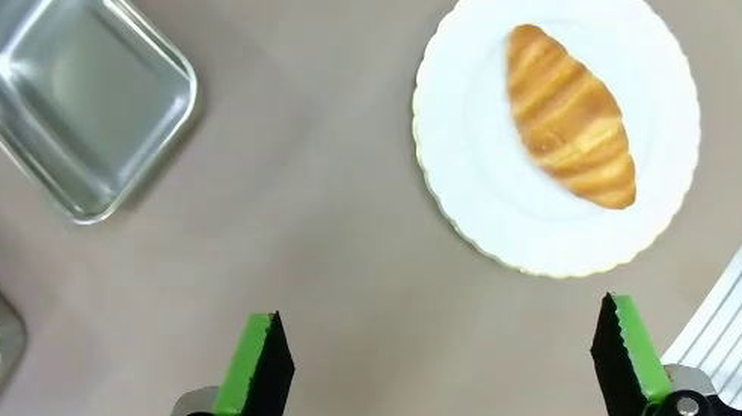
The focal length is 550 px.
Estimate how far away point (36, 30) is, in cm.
34.2
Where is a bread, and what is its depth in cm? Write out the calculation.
Position in the image: (569, 113)
Edge pixels: (543, 31), (589, 202)
Span in pixels = √((589 − 543)² + (202 − 31)²) = 177 px
Actual span ≈ 12.2 cm
Depth = focal length × actual span / span in pixels = 550 × 12.2 / 177 = 37.9 cm
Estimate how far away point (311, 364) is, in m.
0.371
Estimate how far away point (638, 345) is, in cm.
10.9
